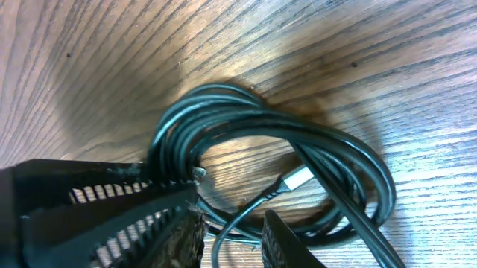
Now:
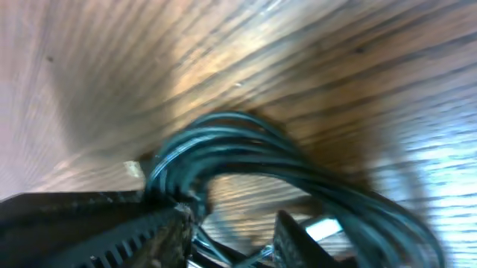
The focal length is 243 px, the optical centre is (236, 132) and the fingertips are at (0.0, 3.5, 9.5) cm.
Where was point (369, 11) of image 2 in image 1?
[362, 36]
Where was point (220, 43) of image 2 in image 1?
[239, 52]
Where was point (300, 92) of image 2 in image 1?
[305, 95]
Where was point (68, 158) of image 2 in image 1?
[75, 150]
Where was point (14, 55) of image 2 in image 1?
[29, 51]
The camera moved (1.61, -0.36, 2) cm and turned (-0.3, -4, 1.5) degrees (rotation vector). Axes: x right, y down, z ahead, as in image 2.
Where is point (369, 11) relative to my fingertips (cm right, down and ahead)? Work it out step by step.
Match in image 1: (362, 36)
Lens distortion: small
Without the rotation = (362, 36) rotated by (0.3, 4, -1.5) degrees = (382, 27)
Parallax in y = 27 − 11 = 16 px
Pixels from centre = 27 − 132 = -105 px
Depth = (focal length × move down − pixels from centre × move ahead) / parallax = (243 × (-0.36) − (-105) × 2) / 16 = (-87.48 − (-210)) / 16 = 122.52 / 16 = 7.7 cm
Right of the camera = (x − centre x) × depth / focal length = (369 − 236) × 7.7 / 243 = 4.2 cm
Down from the camera = (y − centre y) × depth / focal length = (11 − 132) × 7.7 / 243 = -3.8 cm
Offset = (right, down, depth) − fingertips = (4.2, -3.8, 7.7) − (0.0, 3.5, 9.5) = (4.2, -7.3, -1.8) cm
Is that point where the fingertips would close? no
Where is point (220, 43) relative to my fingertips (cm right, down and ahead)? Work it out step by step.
Match in image 1: (239, 52)
Lens distortion: small
Without the rotation = (239, 52) rotated by (0.3, 4, -1.5) degrees = (254, 50)
Parallax in x = 254 − 220 = 34 px
Pixels from centre = 254 − 236 = 18 px
Depth = (focal length × move right − pixels from centre × move ahead) / parallax = (243 × 1.61 − 18 × 2) / 34 = (391.23 − 36) / 34 = 355.23 / 34 = 10.4 cm
Right of the camera = (x − centre x) × depth / focal length = (220 − 236) × 10.4 / 243 = -0.7 cm
Down from the camera = (y − centre y) × depth / focal length = (43 − 132) × 10.4 / 243 = -3.8 cm
Offset = (right, down, depth) − fingertips = (-0.7, -3.8, 10.4) − (0.0, 3.5, 9.5) = (-0.7, -7.3, 0.9) cm
Is that point where the fingertips would close? no
